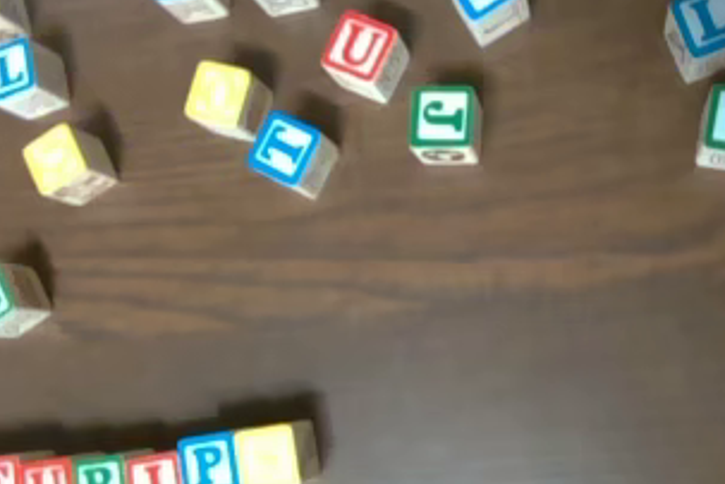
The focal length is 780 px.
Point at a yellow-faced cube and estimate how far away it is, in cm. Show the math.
Position in the image: (70, 166)
Edges: (51, 129), (87, 202)
Span in the image = √((87 − 51)² + (202 − 129)²) = 81 px
Actual span ≈ 4.2 cm
Distance = focal length × actual span ÷ span in the image = 780 × 4.2 ÷ 81 = 40.4 cm
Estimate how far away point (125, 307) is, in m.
0.427
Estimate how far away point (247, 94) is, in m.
0.393
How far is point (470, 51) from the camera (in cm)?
40.0
